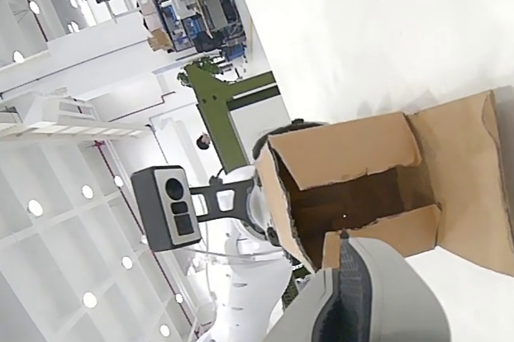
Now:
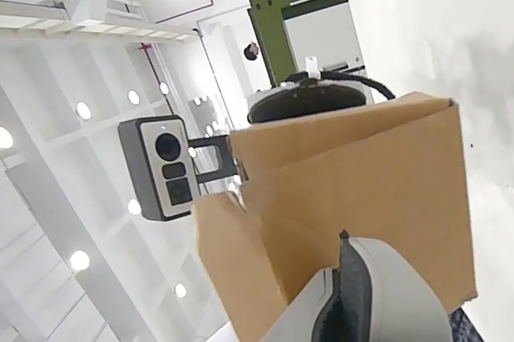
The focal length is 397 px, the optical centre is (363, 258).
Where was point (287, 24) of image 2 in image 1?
[232, 115]
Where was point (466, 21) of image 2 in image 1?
[354, 100]
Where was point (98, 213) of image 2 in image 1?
[50, 310]
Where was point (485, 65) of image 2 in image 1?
hidden
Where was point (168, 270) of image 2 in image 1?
out of view
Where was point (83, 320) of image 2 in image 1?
out of view
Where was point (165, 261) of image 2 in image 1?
out of view
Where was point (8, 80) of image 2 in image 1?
out of view
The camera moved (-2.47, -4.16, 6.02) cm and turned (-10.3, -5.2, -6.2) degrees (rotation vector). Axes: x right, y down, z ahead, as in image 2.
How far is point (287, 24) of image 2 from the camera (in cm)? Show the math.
Same point in image 1: (232, 115)
Lens distortion: small
With the camera's turn undone = (232, 115) rotated by (10.3, 5.2, 6.2) degrees = (282, 20)
Shift in x = 282 − 287 = -5 px, too small to triangulate
Estimated depth ≈ 86.1 cm
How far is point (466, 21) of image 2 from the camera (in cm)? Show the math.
Same point in image 1: (354, 100)
Lens distortion: small
With the camera's turn undone = (354, 100) rotated by (10.3, 5.2, 6.2) degrees = (414, 11)
Shift in x = 414 − 466 = -52 px
Pixels from centre = 414 − 363 = 51 px
Depth = (focal length × move right − pixels from centre × move ahead) ÷ shift = (397 × (-2.47) − 51 × 6.02) ÷ (-52) = (-980.59 − 307.02) ÷ (-52) = -1287.61 ÷ (-52) = 24.8 cm
